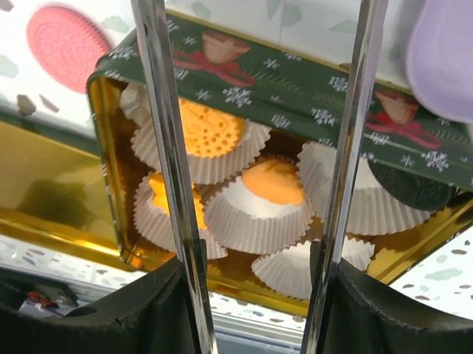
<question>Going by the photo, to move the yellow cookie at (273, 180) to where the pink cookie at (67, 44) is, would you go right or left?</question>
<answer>left</answer>
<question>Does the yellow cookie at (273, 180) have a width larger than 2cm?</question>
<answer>yes</answer>
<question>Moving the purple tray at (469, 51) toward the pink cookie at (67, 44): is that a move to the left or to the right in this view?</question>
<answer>left</answer>
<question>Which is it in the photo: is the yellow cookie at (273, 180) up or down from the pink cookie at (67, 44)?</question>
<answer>down</answer>
